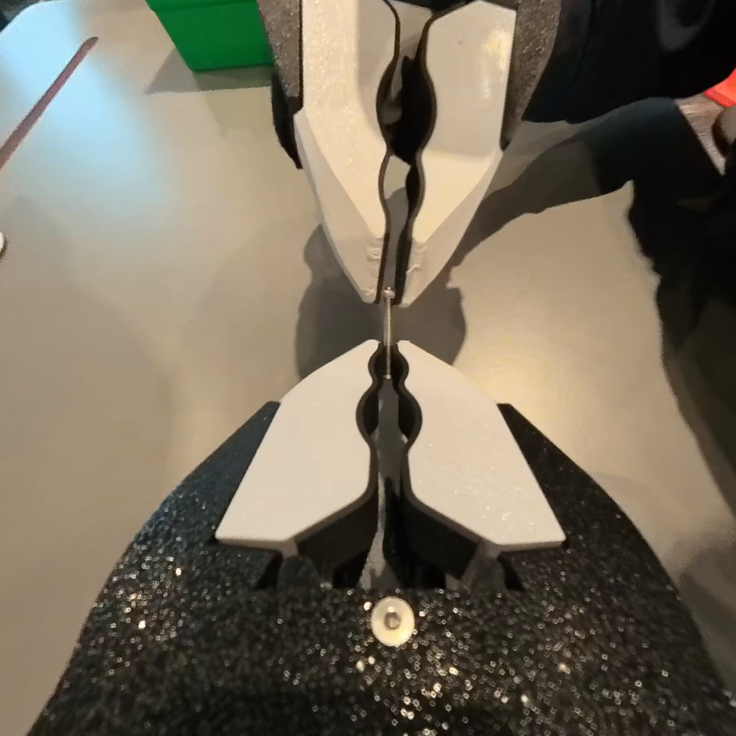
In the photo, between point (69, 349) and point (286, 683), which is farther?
point (69, 349)

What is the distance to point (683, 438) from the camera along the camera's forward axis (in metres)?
0.154

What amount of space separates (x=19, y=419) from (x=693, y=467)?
35.3 centimetres

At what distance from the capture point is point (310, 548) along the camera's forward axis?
6.6 cm

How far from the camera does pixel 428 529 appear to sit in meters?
0.069

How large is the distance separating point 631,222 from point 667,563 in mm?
189

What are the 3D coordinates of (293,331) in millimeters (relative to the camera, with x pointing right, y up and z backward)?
(-43, 22, -219)

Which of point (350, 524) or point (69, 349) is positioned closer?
point (350, 524)

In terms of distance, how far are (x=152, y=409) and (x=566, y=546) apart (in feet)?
0.707

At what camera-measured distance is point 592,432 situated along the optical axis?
163mm

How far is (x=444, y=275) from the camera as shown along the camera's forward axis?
0.219 m

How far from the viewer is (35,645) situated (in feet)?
0.542

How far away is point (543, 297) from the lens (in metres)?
0.200

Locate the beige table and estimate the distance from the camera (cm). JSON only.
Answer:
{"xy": [144, 312], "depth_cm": 24.7}

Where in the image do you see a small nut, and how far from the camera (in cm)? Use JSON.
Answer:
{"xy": [389, 292], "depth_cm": 11.7}

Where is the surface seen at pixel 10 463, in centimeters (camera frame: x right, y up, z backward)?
(-19.5, -5.3, -21.1)

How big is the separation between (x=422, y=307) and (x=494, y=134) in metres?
0.109

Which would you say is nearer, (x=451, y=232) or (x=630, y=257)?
(x=451, y=232)

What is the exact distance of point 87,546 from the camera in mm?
181
